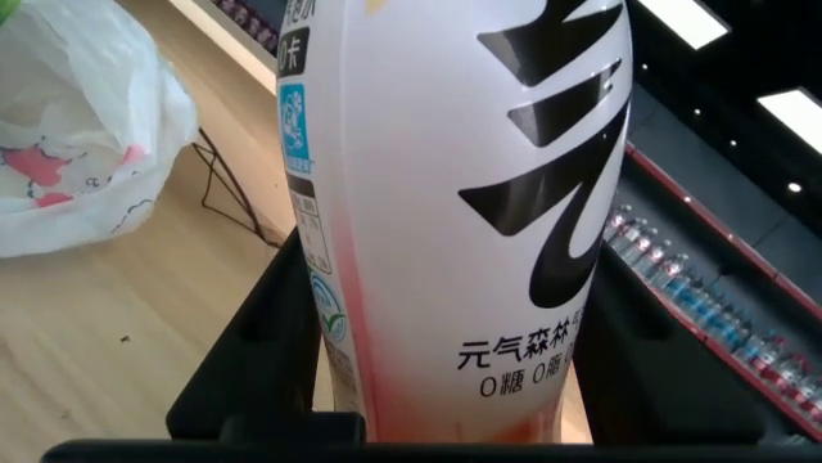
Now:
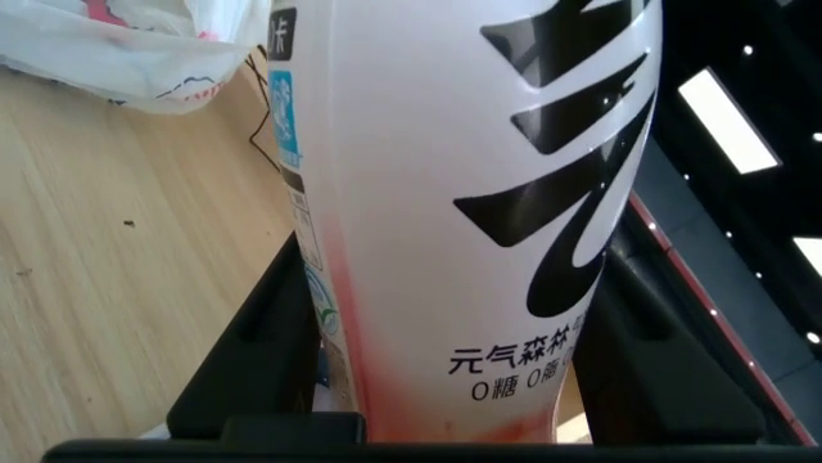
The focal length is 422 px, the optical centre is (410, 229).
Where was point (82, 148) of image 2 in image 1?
[68, 294]
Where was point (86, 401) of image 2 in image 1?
out of view
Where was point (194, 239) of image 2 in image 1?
[179, 327]
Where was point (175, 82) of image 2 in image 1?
[121, 216]
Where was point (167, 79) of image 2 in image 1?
[113, 215]
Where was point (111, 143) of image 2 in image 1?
[88, 277]
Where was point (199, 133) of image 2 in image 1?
[156, 224]
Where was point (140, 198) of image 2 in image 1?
[126, 314]
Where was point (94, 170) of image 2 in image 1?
[83, 308]
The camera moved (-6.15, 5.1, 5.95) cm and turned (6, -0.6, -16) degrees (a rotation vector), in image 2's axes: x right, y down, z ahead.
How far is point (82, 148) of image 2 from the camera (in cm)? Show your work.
Match in image 1: (68, 294)
Lens distortion: small
With the camera's turn undone = (68, 294) rotated by (-6, 0.6, 16) degrees = (61, 241)
Parallax in y = 241 − 148 = 93 px
Pixels from centre = 241 − 229 = 12 px
Depth = (focal length × move down − pixels from centre × move ahead) ÷ parallax = (422 × 5.1 − 12 × 5.95) ÷ 93 = (2152.2 − 71.4) ÷ 93 = 2080.8 ÷ 93 = 22.4 cm
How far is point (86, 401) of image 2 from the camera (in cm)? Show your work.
Match in image 1: out of view, so can't triangulate
Estimated depth ≈ 14.8 cm
